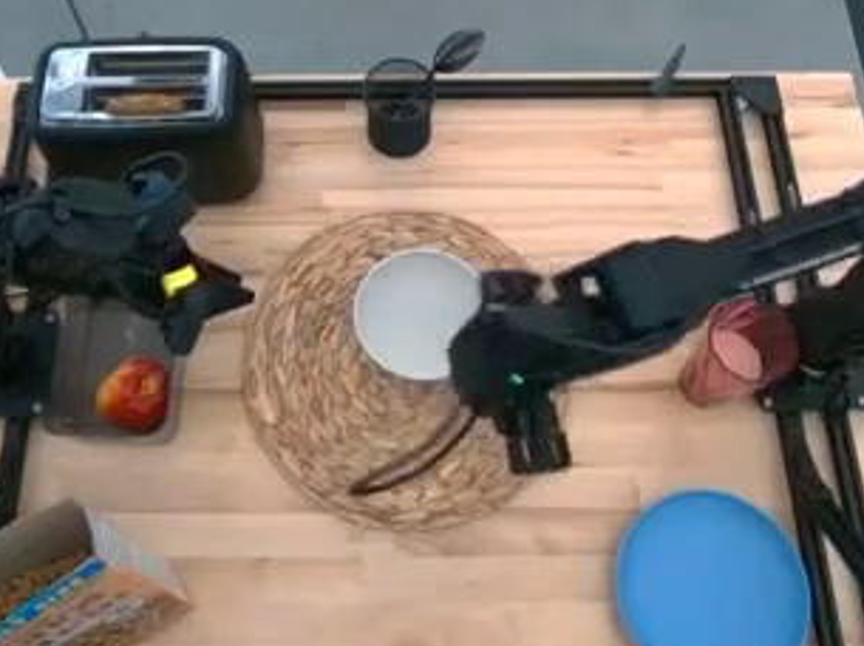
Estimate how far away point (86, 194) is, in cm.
65.6
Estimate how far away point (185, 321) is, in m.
0.70
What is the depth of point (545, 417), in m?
0.78
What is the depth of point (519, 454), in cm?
75.0
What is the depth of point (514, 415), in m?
0.79
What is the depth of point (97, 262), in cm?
72.3
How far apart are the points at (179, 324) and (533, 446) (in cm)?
30.7
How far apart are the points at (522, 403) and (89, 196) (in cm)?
39.6
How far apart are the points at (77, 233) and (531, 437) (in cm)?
39.7
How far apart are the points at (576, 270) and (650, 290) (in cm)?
5.9
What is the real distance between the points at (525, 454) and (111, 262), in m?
0.37
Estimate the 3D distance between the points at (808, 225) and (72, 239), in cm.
52.3
